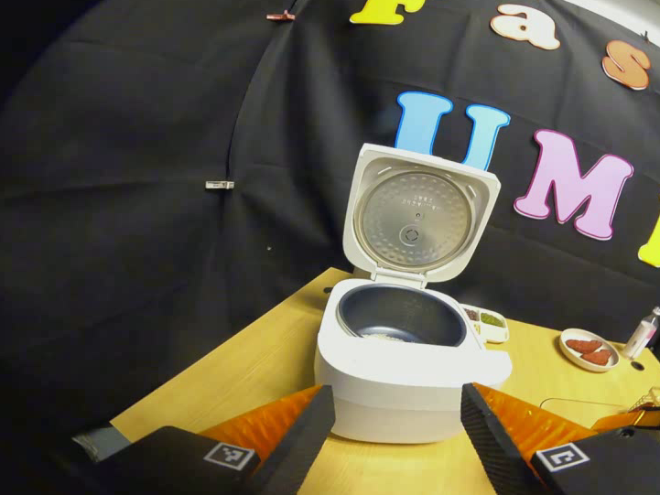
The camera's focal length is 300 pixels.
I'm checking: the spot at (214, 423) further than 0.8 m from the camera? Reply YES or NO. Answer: NO.
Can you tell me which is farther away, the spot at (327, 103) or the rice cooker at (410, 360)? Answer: The spot at (327, 103).
